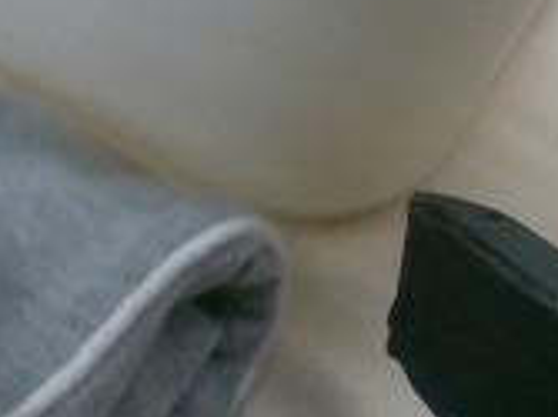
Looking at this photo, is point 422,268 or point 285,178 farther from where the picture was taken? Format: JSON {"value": "point 285,178"}
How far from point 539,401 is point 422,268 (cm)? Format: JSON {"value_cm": 2.3}
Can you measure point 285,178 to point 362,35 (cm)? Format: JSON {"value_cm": 3.5}
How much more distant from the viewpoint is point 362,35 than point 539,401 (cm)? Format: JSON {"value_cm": 2.4}
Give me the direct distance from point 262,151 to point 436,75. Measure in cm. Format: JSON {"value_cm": 2.8}
